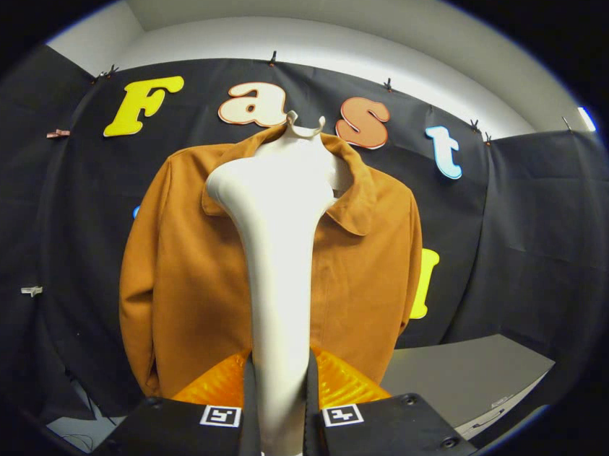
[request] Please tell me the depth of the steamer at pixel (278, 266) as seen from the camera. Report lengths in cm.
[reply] ~11.4 cm
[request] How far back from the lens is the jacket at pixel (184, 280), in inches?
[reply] ~10.4 in
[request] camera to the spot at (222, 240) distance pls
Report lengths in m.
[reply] ~0.284 m
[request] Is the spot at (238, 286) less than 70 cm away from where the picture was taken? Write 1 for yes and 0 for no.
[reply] 1
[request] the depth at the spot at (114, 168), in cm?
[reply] ~58.8 cm
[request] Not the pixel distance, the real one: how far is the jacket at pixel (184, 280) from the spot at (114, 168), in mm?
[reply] ~667 mm
